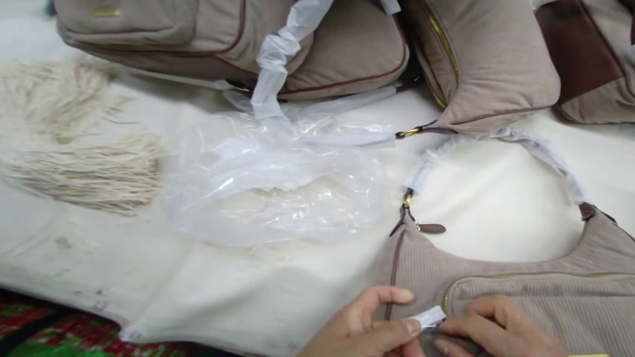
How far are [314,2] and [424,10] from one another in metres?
0.143

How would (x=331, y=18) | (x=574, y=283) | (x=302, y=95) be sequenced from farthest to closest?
(x=302, y=95), (x=331, y=18), (x=574, y=283)

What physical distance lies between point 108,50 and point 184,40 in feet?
0.506

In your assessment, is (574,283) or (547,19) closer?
(574,283)

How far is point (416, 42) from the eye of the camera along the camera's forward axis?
349 millimetres

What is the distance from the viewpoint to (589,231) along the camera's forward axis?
27.3 cm

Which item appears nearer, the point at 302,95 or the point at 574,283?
the point at 574,283

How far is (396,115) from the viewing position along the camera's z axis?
45.6 centimetres

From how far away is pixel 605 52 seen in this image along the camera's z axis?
0.267 m

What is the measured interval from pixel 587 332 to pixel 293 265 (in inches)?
12.34

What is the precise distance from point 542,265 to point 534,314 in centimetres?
8.5

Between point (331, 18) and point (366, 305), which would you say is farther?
point (331, 18)

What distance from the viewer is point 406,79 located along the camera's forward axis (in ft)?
1.389

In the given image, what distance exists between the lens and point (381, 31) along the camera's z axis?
1.059 feet

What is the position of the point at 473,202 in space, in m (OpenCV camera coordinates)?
(0.220, 0.048, 0.355)

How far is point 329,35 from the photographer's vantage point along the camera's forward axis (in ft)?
1.146

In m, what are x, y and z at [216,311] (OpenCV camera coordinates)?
(-0.105, 0.199, 0.379)

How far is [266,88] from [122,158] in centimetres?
22.5

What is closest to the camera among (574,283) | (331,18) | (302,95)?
(574,283)

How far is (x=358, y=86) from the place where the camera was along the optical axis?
37.4 cm

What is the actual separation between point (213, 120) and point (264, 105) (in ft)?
0.297

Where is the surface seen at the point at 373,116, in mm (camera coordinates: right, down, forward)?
(94, -142, 463)

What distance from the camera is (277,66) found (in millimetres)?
322
